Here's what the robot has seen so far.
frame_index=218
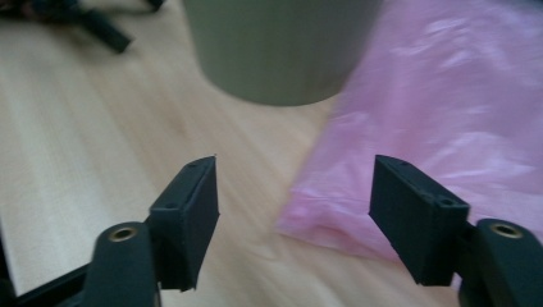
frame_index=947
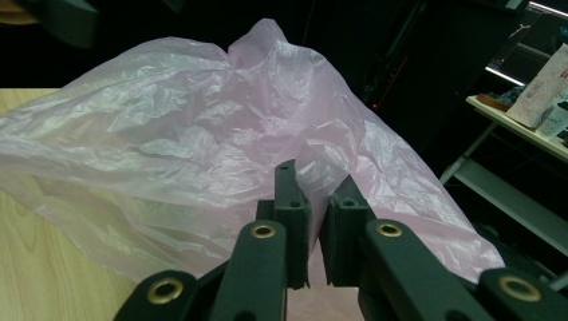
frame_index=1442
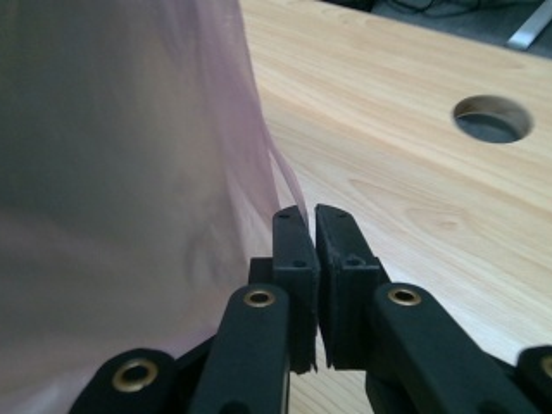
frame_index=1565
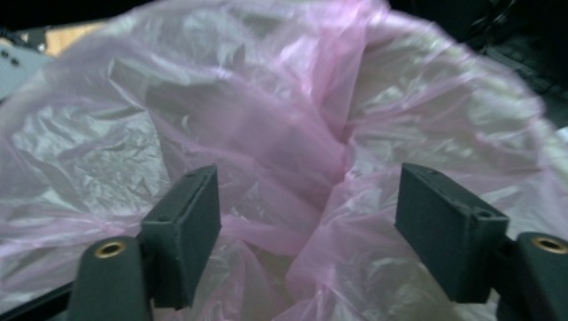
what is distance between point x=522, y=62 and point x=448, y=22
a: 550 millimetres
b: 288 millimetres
a
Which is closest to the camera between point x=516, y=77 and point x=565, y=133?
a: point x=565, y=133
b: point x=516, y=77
a
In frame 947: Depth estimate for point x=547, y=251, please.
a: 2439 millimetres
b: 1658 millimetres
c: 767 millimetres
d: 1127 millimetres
b
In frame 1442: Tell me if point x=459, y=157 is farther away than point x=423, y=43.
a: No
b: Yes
a
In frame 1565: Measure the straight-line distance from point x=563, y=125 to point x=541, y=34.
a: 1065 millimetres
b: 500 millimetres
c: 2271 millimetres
b
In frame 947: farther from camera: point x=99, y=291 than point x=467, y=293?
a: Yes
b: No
a
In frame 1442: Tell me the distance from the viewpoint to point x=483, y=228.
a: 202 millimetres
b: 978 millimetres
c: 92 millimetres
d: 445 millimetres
a
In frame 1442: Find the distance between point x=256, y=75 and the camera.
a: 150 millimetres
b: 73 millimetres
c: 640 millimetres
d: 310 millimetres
d
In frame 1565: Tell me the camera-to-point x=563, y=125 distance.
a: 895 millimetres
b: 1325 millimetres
b
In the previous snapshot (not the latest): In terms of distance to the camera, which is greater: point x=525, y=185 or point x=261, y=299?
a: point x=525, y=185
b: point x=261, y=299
a
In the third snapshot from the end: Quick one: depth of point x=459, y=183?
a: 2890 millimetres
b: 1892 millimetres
b
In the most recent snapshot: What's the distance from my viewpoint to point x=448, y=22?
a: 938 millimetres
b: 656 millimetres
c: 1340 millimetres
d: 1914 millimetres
c
